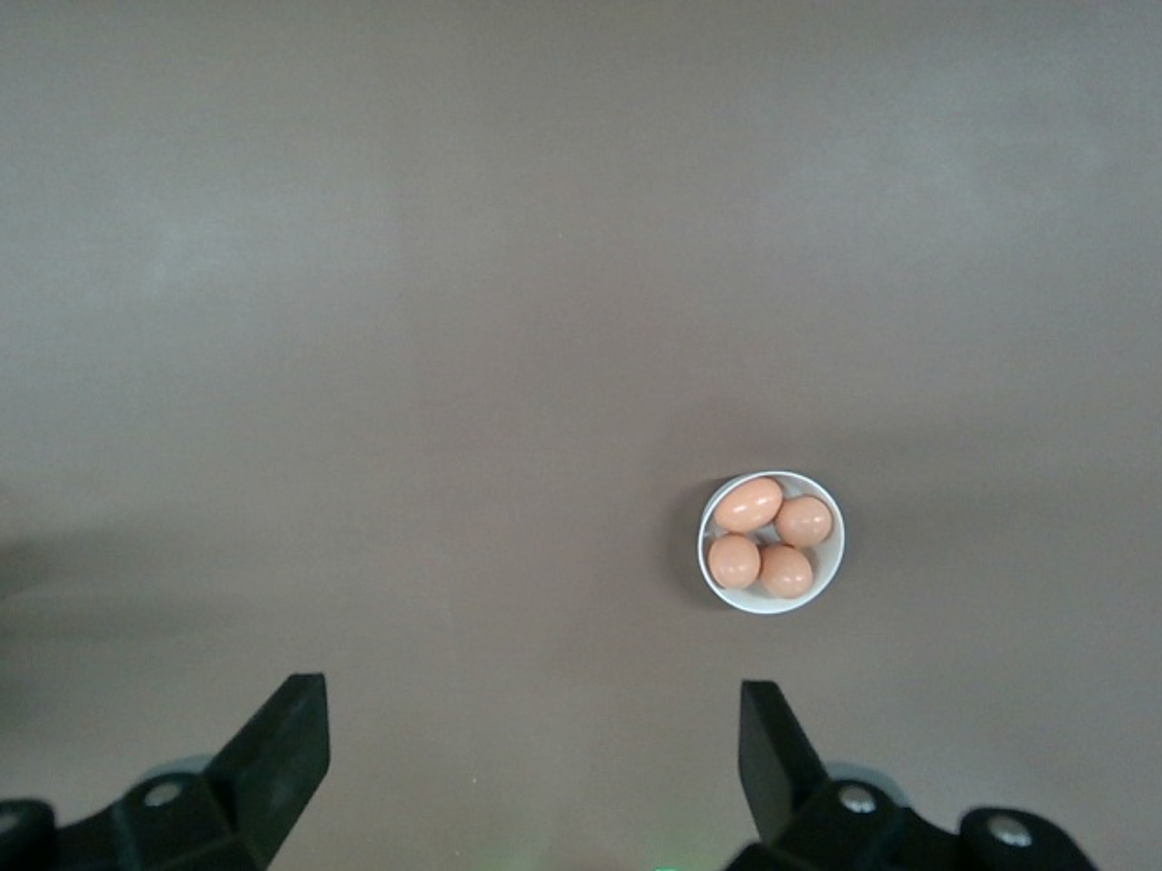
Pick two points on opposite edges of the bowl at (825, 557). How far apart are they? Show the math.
Real size ~ 11.7 cm
Edge pixels: (698, 542), (843, 542)
Apparent size = 843 - 698 = 145 px
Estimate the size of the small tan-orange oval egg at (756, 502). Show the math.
Real size ~ 5.7 cm
Edge pixels: (717, 522), (781, 491)
Apparent size = sqrt((781 - 717)**2 + (522 - 491)**2) = 71 px
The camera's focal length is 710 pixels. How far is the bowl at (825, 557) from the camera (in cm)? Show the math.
Distance = focal length * real size / apparent size = 710 * 11.7 / 145 = 57.3 cm
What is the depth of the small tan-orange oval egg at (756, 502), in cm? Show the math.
Distance = focal length * real size / apparent size = 710 * 5.7 / 71 = 57.0 cm
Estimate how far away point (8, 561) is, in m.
0.575
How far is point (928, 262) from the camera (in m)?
0.565
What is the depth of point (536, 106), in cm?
52.9
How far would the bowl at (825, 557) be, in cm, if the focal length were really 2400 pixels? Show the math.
Distance = focal length * real size / apparent size = 2400 * 11.7 / 145 = 193.7 cm
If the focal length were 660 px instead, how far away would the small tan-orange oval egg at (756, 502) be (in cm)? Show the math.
Distance = focal length * real size / apparent size = 660 * 5.7 / 71 = 53.0 cm
